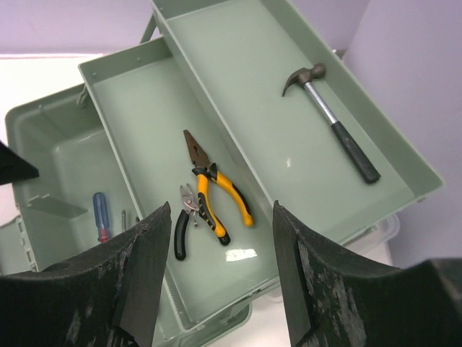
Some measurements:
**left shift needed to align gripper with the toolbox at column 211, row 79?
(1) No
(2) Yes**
(2) Yes

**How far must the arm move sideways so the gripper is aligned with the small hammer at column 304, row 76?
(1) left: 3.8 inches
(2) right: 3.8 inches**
(2) right: 3.8 inches

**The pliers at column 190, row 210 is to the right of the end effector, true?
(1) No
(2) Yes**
(1) No

